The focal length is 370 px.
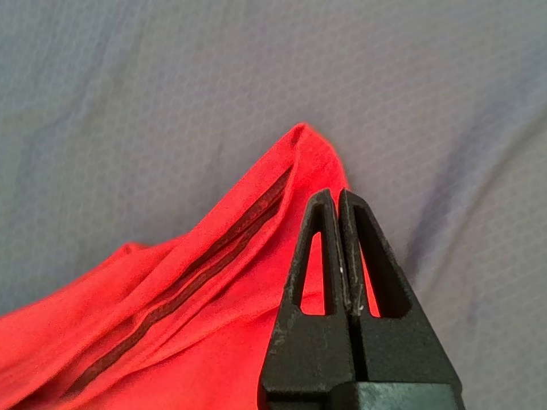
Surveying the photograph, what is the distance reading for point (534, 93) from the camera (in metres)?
0.22

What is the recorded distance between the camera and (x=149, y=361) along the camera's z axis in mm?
194

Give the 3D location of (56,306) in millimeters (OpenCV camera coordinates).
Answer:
(-116, 54, 204)

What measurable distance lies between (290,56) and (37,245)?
200 mm

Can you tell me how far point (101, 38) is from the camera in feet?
0.81

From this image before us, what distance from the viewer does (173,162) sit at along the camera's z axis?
9.41 inches

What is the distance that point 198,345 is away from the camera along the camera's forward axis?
0.649ft

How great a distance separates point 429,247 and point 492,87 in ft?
0.38

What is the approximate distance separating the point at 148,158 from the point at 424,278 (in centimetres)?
18.6

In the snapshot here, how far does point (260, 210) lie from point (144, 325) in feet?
0.28

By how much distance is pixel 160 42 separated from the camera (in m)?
0.24

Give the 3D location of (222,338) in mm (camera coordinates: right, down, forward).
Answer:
(-27, 71, 198)

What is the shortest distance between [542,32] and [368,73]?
0.12 meters

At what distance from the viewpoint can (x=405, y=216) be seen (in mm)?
222

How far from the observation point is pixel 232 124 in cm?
23.9

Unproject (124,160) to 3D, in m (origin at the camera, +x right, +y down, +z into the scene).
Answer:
(-0.094, -0.028, 0.241)

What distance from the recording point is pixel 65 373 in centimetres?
20.1

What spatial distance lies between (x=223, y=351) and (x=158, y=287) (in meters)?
0.05
